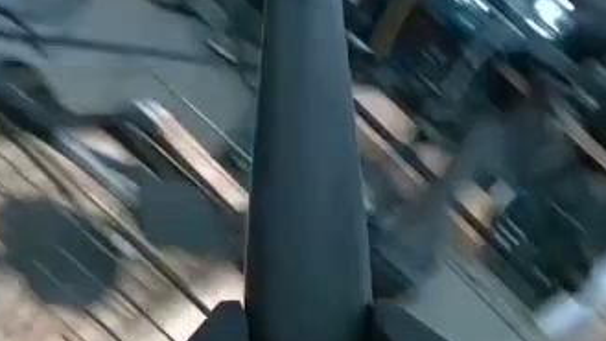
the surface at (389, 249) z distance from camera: 26.7 in
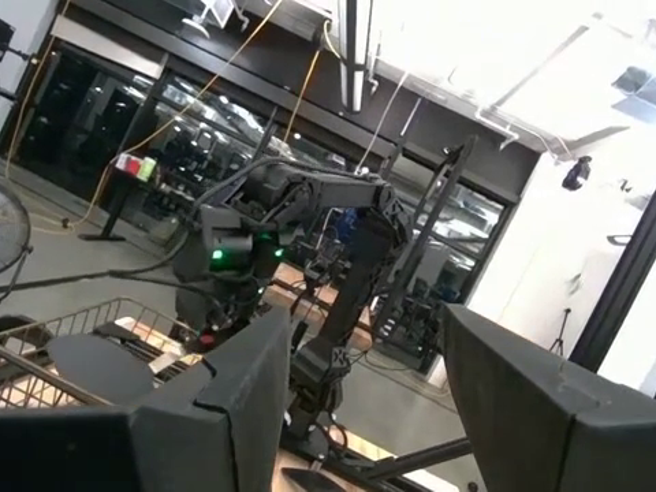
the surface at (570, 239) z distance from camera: 168.1 in
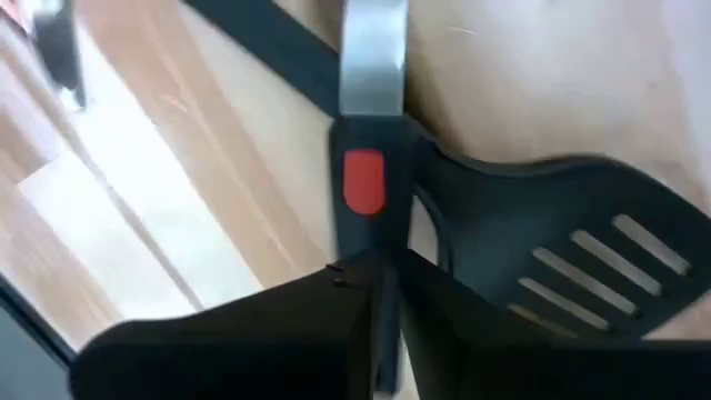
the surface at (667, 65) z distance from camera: 4.4 in
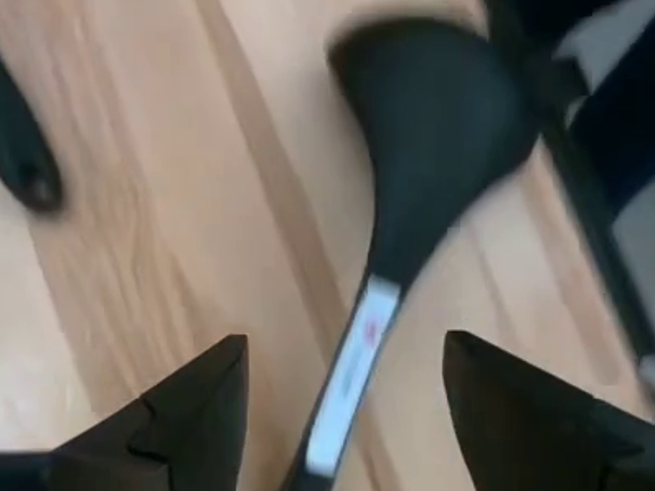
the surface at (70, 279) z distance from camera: 7.7 in
